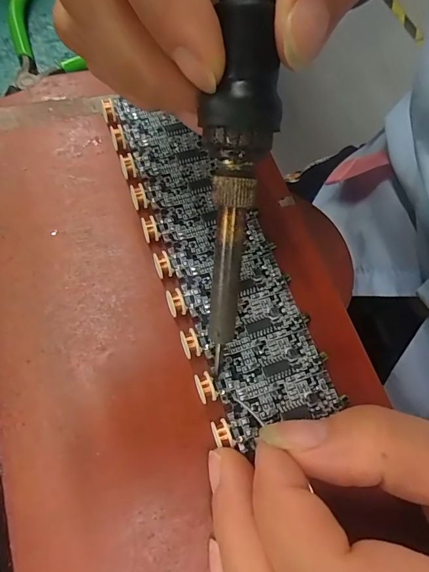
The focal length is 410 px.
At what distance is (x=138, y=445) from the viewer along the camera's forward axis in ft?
0.432

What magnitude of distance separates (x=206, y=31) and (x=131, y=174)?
0.082m

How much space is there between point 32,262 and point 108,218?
1.31 inches

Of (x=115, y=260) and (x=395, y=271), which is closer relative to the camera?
(x=115, y=260)

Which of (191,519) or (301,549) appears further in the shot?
(191,519)

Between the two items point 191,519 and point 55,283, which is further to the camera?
point 55,283

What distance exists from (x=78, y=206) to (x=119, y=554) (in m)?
0.122

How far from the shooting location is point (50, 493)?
123mm

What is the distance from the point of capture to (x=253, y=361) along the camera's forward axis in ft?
0.459

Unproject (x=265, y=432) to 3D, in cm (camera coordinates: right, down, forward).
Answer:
(1.5, 4.2, 11.6)

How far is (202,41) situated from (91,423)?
114 millimetres

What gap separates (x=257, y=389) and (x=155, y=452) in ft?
0.127

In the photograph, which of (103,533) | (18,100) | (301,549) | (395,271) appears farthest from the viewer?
(395,271)

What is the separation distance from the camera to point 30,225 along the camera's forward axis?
159 millimetres

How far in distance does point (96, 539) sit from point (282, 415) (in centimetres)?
6.6

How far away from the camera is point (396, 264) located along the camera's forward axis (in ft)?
0.898

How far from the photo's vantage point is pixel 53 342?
141mm

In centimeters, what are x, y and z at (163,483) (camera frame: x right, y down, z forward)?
(-1.6, 6.2, 12.8)

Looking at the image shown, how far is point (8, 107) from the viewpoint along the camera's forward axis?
0.598ft

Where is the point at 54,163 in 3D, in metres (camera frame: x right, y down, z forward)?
(-0.067, -0.051, 0.172)

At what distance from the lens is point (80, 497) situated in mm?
123

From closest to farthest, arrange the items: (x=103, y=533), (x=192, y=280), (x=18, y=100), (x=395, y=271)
1. (x=103, y=533)
2. (x=192, y=280)
3. (x=18, y=100)
4. (x=395, y=271)

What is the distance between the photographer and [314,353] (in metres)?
0.143
